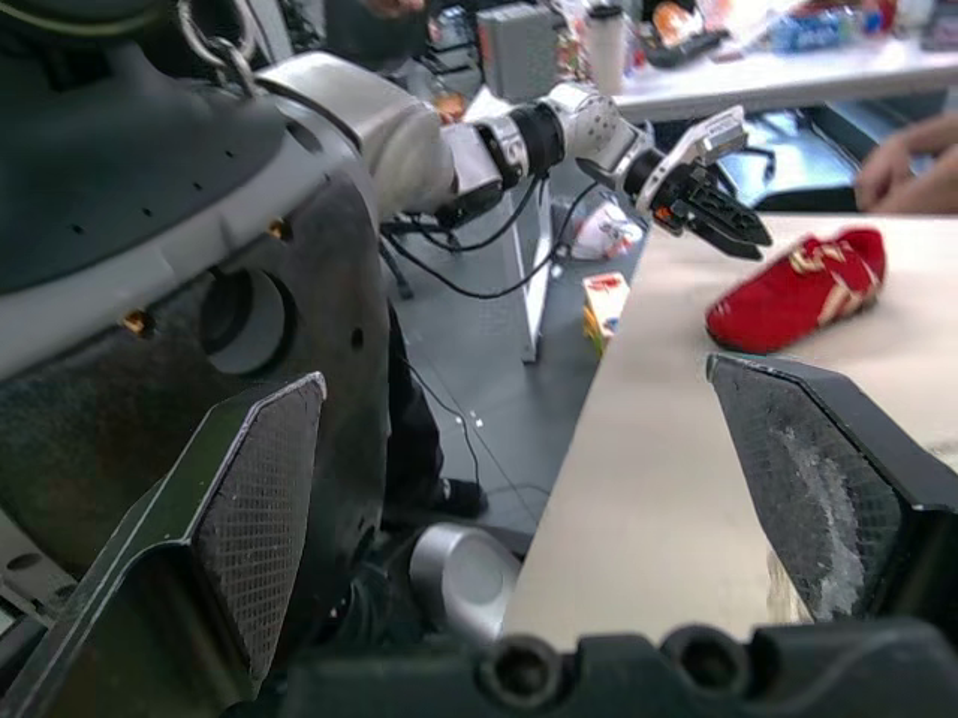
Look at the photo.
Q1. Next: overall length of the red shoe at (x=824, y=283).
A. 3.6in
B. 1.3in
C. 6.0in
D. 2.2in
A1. C

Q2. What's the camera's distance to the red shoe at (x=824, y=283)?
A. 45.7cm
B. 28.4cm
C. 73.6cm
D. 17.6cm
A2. A

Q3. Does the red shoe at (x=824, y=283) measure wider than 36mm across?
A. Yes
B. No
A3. A

